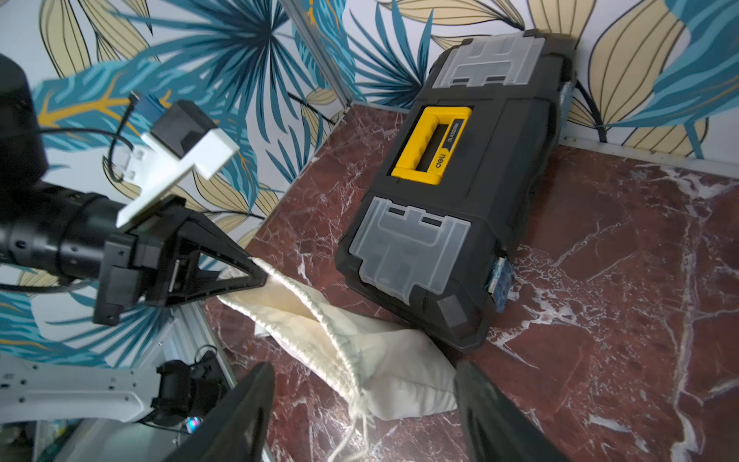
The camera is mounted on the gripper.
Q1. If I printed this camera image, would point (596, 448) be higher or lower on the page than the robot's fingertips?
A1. lower

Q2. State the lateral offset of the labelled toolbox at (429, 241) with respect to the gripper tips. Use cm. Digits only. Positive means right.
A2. 7.3

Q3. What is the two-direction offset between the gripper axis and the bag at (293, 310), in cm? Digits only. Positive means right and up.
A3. (-6.1, -7.2)

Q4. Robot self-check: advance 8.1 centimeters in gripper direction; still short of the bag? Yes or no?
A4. yes

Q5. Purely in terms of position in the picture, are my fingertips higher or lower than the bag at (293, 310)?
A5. lower

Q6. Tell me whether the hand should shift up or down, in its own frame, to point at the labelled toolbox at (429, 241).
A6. down

